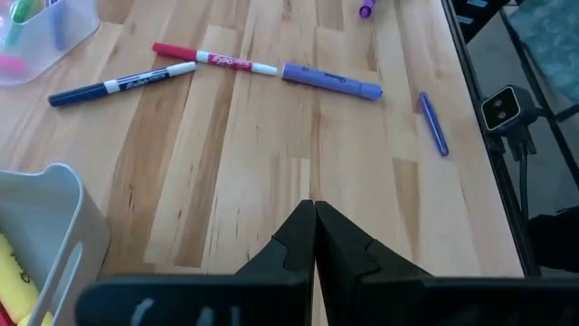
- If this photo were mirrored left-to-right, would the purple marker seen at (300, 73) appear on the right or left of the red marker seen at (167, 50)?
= left
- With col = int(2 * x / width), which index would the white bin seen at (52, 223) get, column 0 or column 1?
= column 0
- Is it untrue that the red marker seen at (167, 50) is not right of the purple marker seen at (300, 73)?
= no
